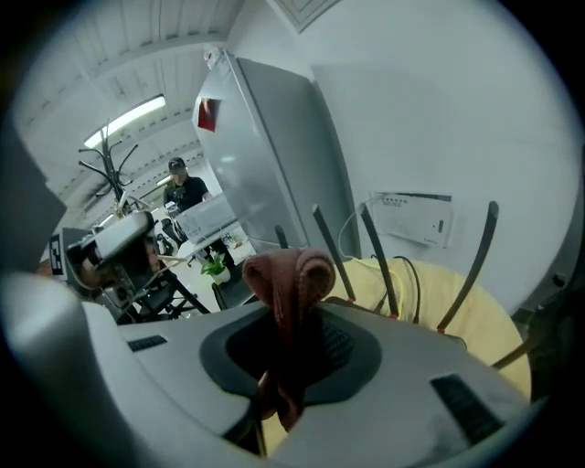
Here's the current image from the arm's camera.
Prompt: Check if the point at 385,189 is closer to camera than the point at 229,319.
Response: No.

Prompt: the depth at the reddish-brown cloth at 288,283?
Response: Approximately 81 mm.

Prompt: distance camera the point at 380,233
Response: Approximately 582 mm.

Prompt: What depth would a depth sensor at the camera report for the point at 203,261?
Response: Approximately 1053 mm.

